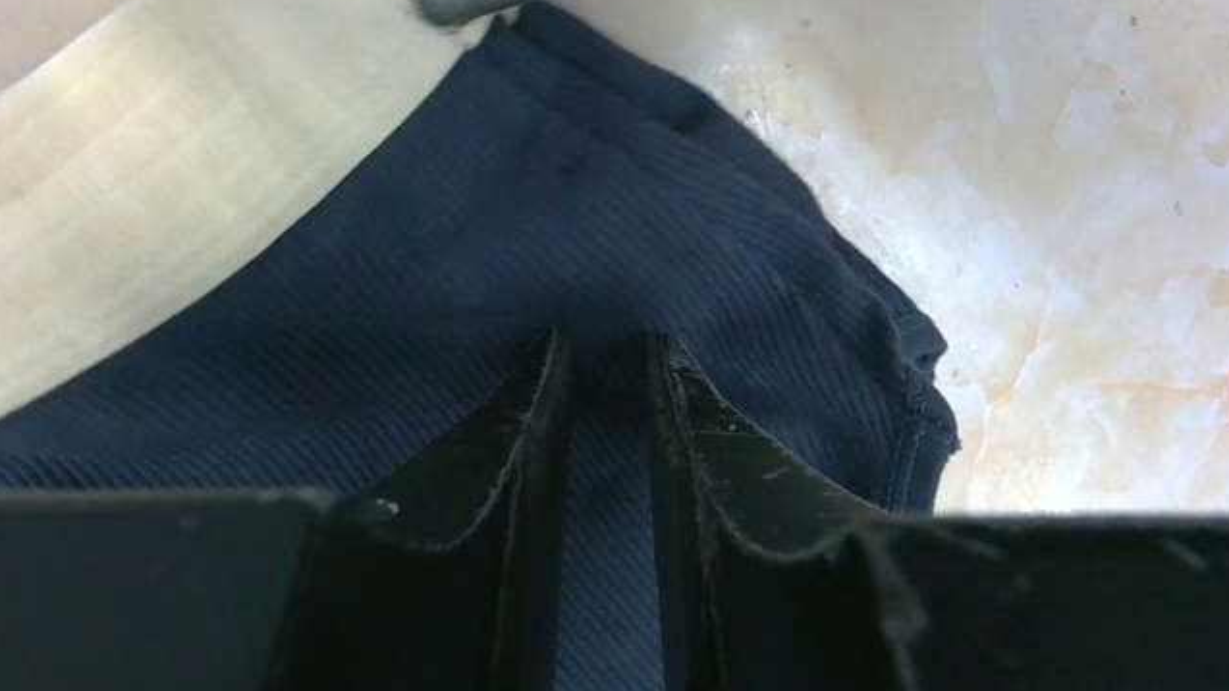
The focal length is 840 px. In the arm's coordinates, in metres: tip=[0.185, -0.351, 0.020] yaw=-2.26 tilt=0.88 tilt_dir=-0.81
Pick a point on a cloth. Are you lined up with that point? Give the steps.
Cloth: pixel (572, 199)
Going straight down, the gripper lands at: (606, 355)
Gap right in the picture: about -0.007 m
Gap up in the picture: about 0.027 m
Picture right, in the arm's axes = (cos(yaw), sin(yaw)) = (cos(-2.26), sin(-2.26)) = (-0.636, -0.772)
Picture up, in the arm's axes = (-sin(yaw), cos(yaw)) = (0.772, -0.636)
Move = gap right * picture right + gap up * picture up = -0.007 * (-0.636, -0.772) + 0.027 * (0.772, -0.636) = (0.025, -0.012) m
Goal = tip + move = (0.185, -0.351) + (0.025, -0.012) = (0.210, -0.363) m
Length of the move = sqrt(0.025^2 + (-0.012)^2) = 0.028 m
Lined up (within 0.02 m)? 0.028 >= 0.02, so no
